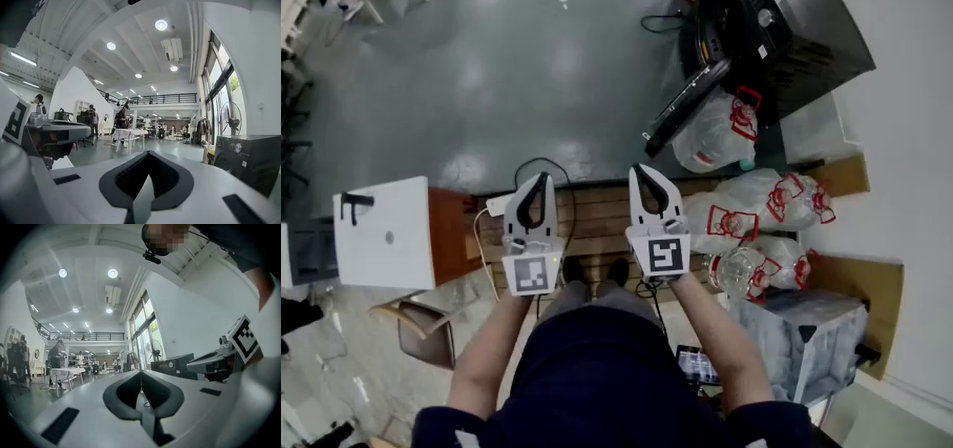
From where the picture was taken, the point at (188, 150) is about 2.69 m away.
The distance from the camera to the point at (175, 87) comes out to 5.66 m.
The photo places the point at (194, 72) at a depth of 4.22 m.
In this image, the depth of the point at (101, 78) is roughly 7.03 m.
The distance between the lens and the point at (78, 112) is 3.55 m.
